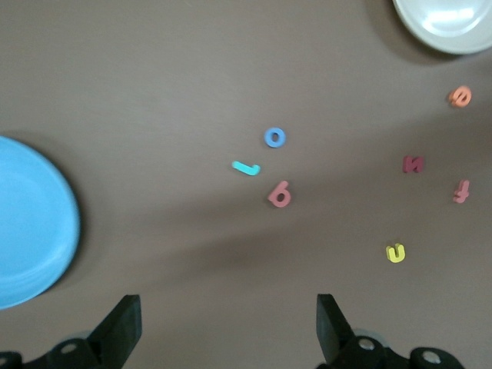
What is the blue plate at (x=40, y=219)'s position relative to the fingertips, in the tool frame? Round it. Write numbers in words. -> left by twenty-three centimetres, then up by one centimetre, then forward by eighteen centimetres
